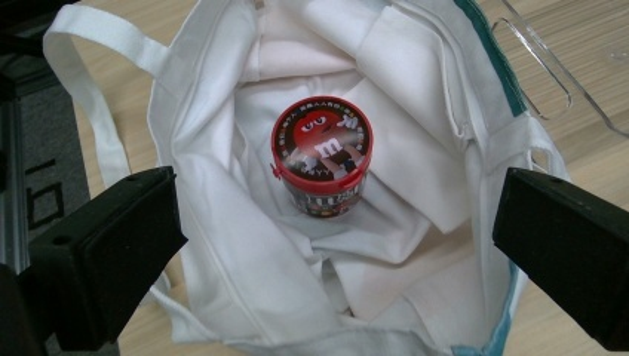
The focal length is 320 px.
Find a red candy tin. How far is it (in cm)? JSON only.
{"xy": [322, 138], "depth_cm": 19.8}
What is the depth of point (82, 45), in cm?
35.3
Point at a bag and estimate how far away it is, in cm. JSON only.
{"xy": [387, 279], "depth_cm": 22.5}
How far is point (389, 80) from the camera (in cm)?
25.8
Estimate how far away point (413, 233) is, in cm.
24.5
